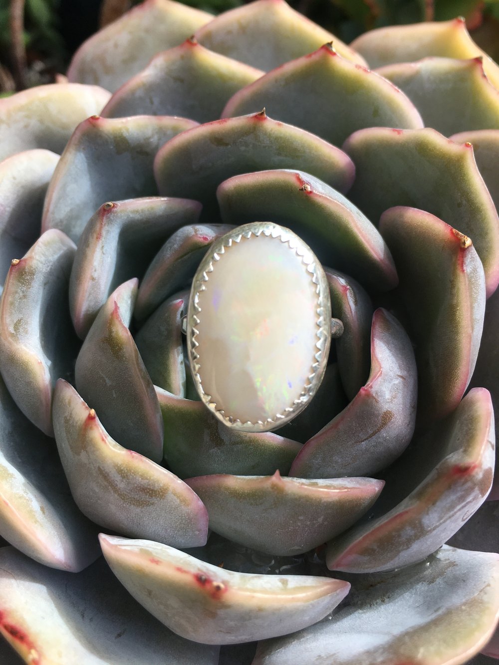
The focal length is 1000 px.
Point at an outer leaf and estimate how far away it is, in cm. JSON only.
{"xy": [217, 594], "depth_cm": 9.5}
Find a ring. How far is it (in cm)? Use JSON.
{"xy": [258, 326], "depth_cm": 10.8}
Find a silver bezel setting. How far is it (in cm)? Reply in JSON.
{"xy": [321, 321], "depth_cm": 10.9}
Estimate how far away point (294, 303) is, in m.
0.11
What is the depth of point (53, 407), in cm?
11.3
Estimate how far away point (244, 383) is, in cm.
10.8
